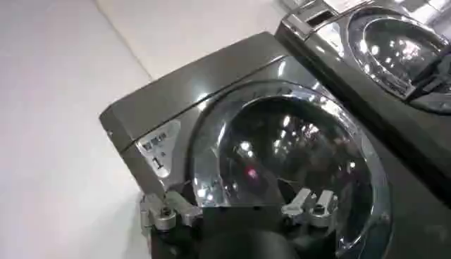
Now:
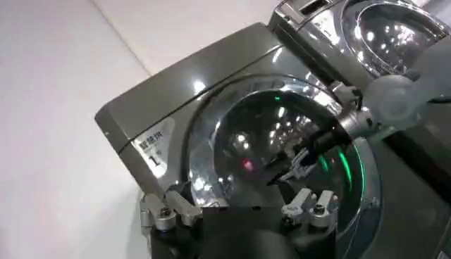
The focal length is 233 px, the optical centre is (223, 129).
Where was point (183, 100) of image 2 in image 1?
[189, 104]
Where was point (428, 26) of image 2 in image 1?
[432, 41]
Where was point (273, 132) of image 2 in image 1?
[278, 141]
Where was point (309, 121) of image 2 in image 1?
[316, 131]
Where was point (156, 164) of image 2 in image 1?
[160, 166]
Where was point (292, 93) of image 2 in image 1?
[298, 100]
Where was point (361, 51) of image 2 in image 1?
[367, 63]
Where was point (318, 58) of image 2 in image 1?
[325, 68]
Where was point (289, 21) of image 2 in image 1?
[295, 32]
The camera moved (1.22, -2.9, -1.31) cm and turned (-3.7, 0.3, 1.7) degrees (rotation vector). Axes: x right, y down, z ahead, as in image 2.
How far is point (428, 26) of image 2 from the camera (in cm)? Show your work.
Same point in image 1: (432, 41)
Lens distortion: small
With the camera's turn undone = (432, 41) rotated by (3.7, -0.3, -1.7) degrees = (433, 17)
Disparity in y = 17 − 26 = -9 px, too small to triangulate
Depth ≈ 101.2 cm
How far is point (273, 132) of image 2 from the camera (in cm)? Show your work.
Same point in image 1: (278, 141)
Lens distortion: small
With the camera's turn undone = (278, 141) rotated by (3.7, -0.3, -1.7) degrees = (277, 124)
Disparity in y = 124 − 132 = -8 px, too small to triangulate
Depth ≈ 72.8 cm
